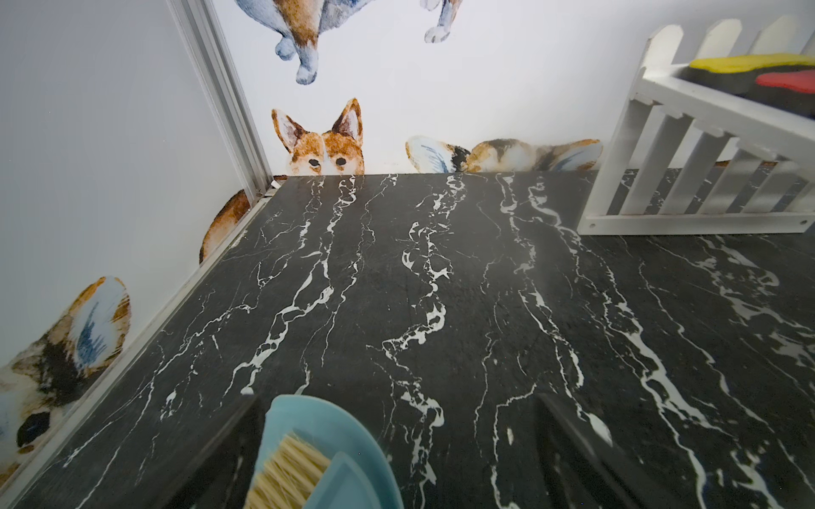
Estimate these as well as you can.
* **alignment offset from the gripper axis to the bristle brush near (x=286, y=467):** 6 centimetres left, 9 centimetres down.
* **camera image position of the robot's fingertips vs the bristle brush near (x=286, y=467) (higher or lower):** Higher.
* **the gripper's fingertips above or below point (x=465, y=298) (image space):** Below.
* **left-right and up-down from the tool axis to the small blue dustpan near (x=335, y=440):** 4 centimetres left, 8 centimetres down.
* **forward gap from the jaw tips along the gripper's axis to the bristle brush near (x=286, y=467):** 3 centimetres.
